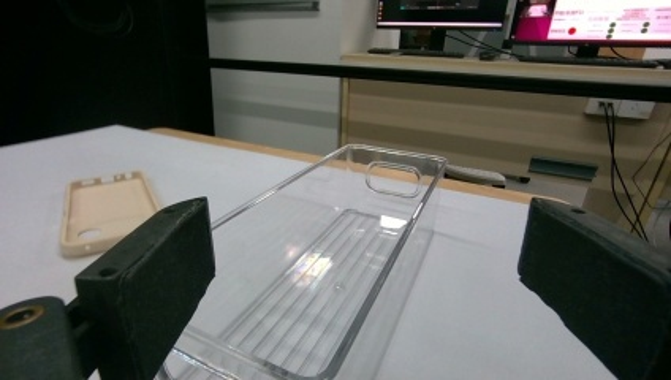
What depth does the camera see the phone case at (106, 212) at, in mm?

349 mm

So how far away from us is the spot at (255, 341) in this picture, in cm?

20.2 cm

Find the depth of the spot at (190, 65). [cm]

155.6 cm

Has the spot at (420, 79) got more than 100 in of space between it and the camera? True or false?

False

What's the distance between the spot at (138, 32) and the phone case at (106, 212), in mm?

1525 mm

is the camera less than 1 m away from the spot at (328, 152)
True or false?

False

